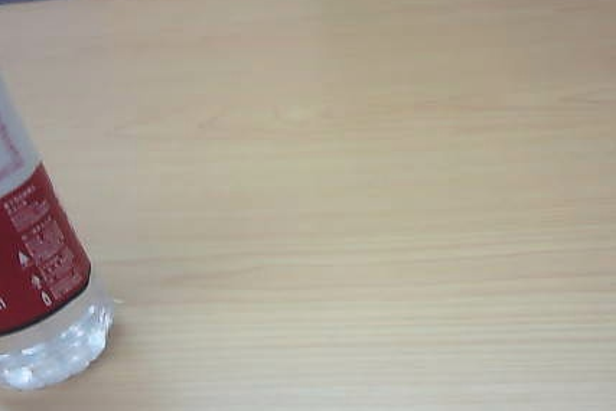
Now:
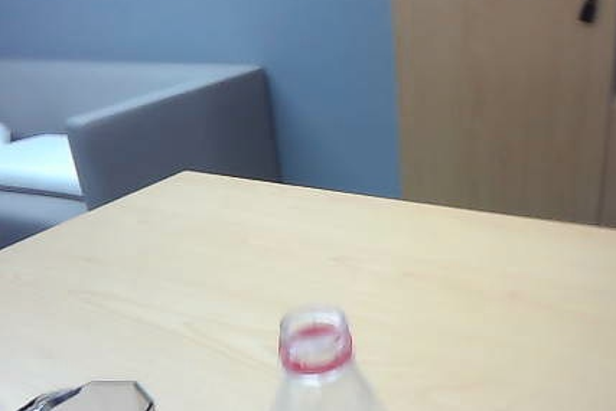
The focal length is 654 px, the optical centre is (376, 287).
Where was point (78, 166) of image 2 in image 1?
out of view
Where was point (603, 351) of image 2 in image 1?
[308, 58]
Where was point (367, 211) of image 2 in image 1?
[33, 11]
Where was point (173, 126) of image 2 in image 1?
out of view
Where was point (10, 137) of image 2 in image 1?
out of view
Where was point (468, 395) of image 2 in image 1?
[167, 120]
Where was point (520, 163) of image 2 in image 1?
out of view
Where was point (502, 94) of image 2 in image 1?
out of view
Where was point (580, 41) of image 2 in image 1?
out of view
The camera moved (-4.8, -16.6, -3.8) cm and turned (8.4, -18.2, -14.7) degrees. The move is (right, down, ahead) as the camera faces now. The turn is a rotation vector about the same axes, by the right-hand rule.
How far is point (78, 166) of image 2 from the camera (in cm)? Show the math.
Same point in image 1: out of view, so can't triangulate
Depth ≈ 183.5 cm
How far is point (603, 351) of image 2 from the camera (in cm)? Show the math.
Same point in image 1: (308, 58)
Lens distortion: small
Without the rotation = (308, 58) rotated by (-8.4, 18.2, 14.7) degrees = (563, 173)
Parallax in y = 173 − 351 = -178 px
Pixels from centre = 173 − 287 = -114 px
Depth = (focal length × move down − pixels from centre × move ahead) / parallax = (654 × (-16.6) − (-114) × (-3.8)) / (-178) = (-10856.4 − 433.2) / (-178) = -11289.6 / (-178) = 63.4 cm
